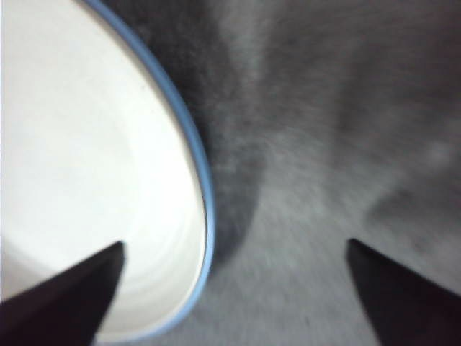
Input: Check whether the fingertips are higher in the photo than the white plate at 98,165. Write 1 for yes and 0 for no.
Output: 0.
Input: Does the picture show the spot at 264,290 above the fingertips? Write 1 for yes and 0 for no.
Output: 0.
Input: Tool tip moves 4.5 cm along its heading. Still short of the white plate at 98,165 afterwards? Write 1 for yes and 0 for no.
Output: 1
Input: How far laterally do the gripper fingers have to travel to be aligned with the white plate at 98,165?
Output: 8.0 cm left, approximately.
